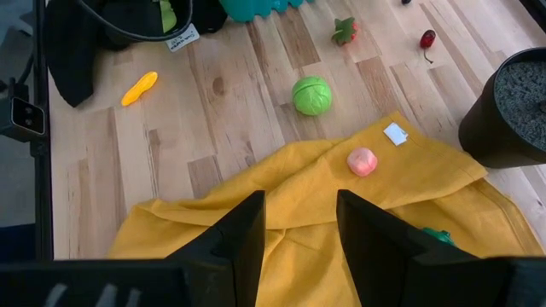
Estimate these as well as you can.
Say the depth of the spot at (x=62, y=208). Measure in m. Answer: 0.355 metres
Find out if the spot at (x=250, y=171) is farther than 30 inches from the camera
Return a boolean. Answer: False
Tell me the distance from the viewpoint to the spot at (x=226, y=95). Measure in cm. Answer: 39.4 centimetres
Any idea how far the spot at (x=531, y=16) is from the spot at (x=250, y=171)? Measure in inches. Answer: 18.7 inches
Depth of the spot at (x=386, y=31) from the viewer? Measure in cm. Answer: 41.6 centimetres
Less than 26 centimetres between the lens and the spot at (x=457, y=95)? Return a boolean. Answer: False
